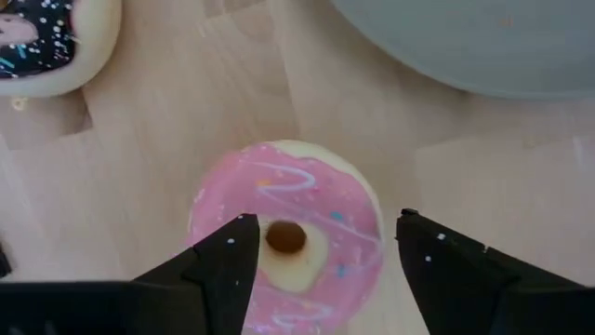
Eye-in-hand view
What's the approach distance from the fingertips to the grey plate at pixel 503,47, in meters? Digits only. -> 0.024
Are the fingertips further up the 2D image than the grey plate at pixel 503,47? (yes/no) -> no
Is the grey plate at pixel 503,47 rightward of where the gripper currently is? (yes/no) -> yes
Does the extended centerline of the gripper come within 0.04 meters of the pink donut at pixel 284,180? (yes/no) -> yes
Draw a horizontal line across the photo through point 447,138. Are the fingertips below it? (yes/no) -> yes
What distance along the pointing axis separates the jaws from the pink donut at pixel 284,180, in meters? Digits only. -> 0.006
